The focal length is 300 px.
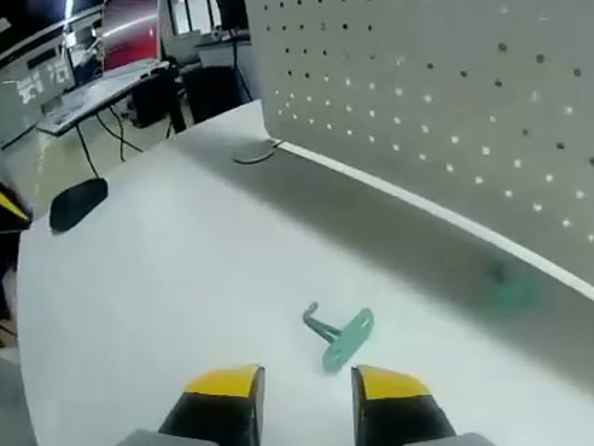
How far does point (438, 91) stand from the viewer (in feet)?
0.607

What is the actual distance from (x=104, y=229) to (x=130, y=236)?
0.051 meters

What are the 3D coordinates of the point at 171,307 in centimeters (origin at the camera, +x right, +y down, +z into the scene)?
(-9.4, 6.2, 20.4)

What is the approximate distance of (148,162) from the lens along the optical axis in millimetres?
409

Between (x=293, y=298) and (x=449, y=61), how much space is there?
197 millimetres

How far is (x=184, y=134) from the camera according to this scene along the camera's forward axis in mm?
474

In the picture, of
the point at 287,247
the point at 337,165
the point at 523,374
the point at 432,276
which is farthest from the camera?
the point at 337,165

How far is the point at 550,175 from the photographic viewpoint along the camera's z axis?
5.78 inches

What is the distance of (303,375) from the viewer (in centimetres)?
15.7

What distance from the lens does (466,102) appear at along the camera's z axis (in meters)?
0.173

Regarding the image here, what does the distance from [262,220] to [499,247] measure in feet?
0.679

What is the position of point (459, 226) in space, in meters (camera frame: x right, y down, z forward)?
(0.139, 0.003, 0.231)

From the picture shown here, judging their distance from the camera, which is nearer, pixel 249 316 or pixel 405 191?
pixel 249 316

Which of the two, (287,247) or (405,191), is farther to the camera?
(405,191)

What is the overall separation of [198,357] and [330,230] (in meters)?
0.143

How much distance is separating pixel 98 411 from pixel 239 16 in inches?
113.85

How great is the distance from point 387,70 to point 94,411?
329 millimetres

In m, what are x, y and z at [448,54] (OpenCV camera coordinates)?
(0.102, -0.115, 0.163)

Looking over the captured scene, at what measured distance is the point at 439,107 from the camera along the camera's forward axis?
191 mm

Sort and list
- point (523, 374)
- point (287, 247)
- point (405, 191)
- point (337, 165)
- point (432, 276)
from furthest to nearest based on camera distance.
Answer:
point (337, 165) > point (405, 191) > point (287, 247) > point (432, 276) > point (523, 374)

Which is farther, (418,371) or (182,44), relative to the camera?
(182,44)

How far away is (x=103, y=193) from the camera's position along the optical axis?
13.53 inches

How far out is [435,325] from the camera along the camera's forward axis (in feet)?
0.550
